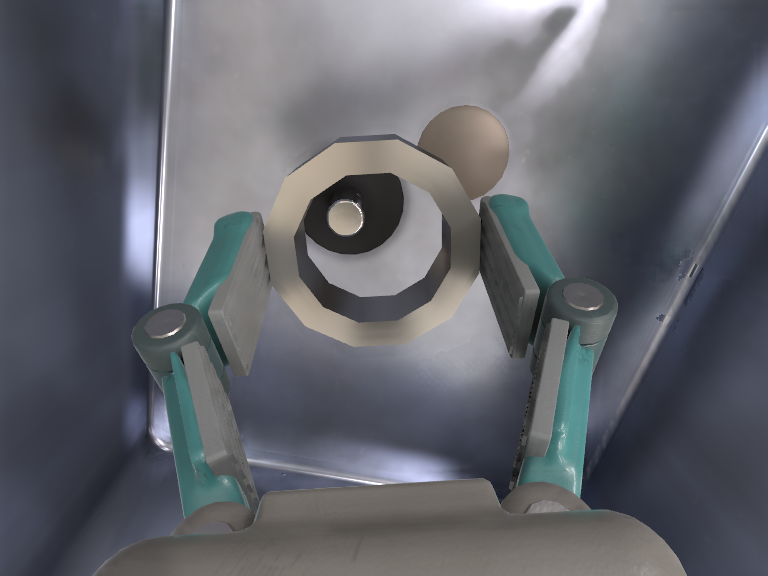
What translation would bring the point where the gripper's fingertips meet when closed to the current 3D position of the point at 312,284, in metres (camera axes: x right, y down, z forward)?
(-0.020, 0.009, 0.008)

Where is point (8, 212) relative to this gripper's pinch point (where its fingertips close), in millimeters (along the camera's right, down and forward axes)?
(-138, -19, 34)

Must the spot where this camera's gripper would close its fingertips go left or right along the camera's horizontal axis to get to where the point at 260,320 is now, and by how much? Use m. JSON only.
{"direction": "left", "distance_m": 0.032}

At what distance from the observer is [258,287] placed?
12.9 centimetres

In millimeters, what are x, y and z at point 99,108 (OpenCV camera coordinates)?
(-134, -85, 213)

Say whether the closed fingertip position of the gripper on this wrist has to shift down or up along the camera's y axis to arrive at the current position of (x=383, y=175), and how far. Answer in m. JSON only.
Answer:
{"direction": "up", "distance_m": 0.062}

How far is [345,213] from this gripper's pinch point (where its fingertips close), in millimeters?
123

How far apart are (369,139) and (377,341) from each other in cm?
6.3

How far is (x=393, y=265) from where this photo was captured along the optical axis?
31.9 cm

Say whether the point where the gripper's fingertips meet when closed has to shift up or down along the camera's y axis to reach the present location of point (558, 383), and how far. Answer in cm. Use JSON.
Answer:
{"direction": "down", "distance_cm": 2.7}

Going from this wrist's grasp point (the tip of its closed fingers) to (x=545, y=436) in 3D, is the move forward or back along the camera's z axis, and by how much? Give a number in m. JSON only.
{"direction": "back", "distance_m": 0.060}

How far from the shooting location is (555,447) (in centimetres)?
7.8

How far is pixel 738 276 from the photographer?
11.41 inches

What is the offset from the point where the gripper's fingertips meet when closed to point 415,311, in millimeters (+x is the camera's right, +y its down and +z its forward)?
(13, 17, 7)

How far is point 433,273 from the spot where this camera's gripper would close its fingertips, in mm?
26

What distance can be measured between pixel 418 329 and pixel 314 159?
61mm

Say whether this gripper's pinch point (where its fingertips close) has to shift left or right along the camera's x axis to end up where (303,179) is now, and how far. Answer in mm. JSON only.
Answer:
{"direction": "left", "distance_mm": 19}

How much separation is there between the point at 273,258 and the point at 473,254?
0.060m

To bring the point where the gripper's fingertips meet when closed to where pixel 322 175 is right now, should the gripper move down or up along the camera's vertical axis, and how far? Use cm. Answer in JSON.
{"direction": "up", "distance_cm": 2.2}

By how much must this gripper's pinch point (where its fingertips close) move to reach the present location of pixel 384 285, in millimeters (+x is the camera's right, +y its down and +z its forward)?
(3, 8, 189)
